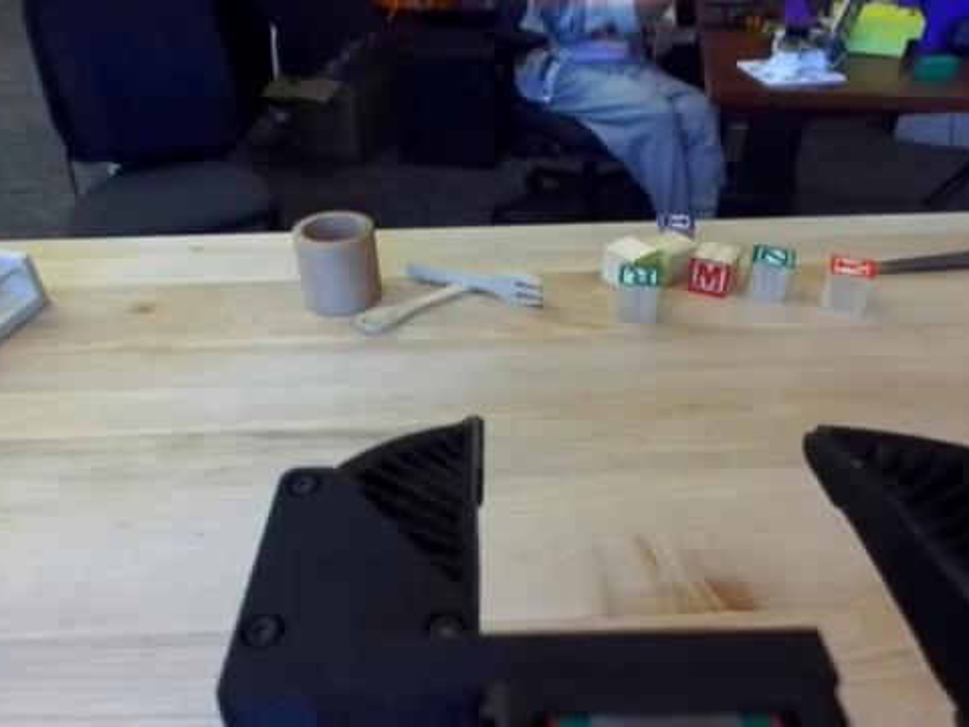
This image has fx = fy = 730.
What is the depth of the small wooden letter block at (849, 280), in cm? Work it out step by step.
Actual span ≈ 3.8 cm
Endpoints: (843, 311), (854, 258)
Span in pixels = √((854 − 843)² + (311 − 258)²) = 54 px
Distance from the camera = focal length × actual span / span in pixels = 730 × 3.8 / 54 = 51.4 cm
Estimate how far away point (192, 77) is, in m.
1.842
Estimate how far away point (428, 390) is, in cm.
46.2
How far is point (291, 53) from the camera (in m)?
3.028
